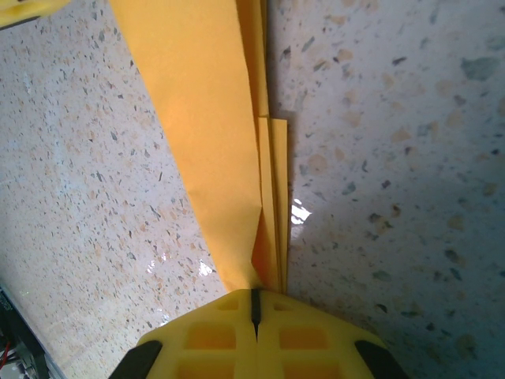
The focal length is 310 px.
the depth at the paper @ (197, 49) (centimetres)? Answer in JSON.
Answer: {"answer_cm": 7.5}
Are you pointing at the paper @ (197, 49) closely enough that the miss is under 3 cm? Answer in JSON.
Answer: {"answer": false}
